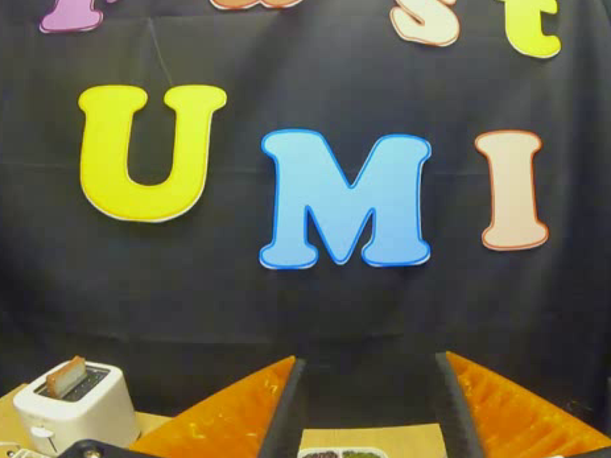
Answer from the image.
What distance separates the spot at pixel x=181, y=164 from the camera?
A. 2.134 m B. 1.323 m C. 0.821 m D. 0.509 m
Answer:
C
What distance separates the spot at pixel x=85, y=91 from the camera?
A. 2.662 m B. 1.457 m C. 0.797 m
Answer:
C
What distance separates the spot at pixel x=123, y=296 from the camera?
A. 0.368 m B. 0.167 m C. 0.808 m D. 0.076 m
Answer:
C
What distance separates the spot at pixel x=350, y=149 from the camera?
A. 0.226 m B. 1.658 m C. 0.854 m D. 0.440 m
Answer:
C
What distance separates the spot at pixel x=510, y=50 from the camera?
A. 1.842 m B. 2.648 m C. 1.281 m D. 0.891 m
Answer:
D
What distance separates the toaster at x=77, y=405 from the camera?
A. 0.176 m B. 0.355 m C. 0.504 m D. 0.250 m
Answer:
C
